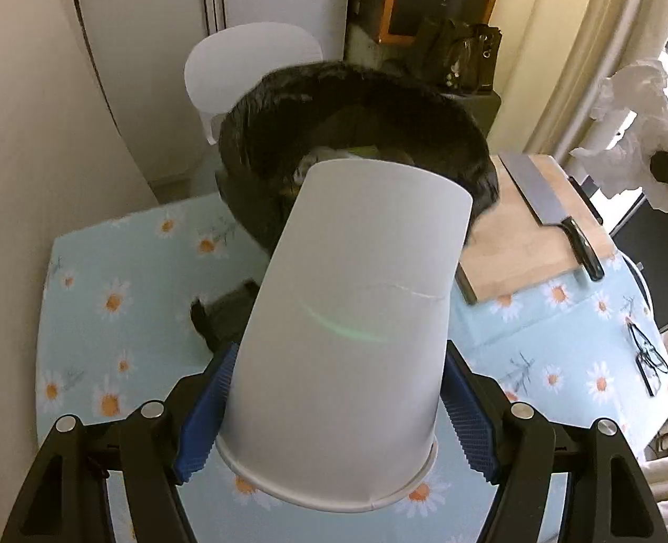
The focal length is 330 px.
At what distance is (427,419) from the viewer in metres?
0.082

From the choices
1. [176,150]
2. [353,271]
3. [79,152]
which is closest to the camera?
[353,271]

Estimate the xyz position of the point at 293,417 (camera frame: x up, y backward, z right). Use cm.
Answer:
(-3.6, -7.3, -1.0)

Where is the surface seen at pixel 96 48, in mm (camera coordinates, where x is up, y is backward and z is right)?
(805, -724, -874)

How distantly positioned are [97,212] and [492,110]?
4.060 ft

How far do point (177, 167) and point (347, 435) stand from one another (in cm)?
157.8

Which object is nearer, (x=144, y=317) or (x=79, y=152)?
(x=144, y=317)

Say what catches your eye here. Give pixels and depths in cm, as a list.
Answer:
- white paper cup (353, 310): 7.2 cm
- knife (553, 210): 44.8 cm
- black-lined trash bin (253, 131): 30.0 cm
- wooden cutting board (521, 236): 42.3 cm
- blue daisy cloth (116, 299): 35.2 cm

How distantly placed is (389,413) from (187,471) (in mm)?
53

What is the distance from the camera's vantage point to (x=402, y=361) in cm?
7.4

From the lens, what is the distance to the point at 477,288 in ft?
1.226

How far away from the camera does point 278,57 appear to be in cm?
77.8

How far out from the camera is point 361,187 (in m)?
0.075

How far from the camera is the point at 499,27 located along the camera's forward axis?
2.583 feet

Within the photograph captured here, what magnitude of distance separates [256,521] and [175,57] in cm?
134.2

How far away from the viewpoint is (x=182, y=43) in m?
0.875

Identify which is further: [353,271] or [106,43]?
[106,43]

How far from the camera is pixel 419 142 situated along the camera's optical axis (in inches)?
14.19
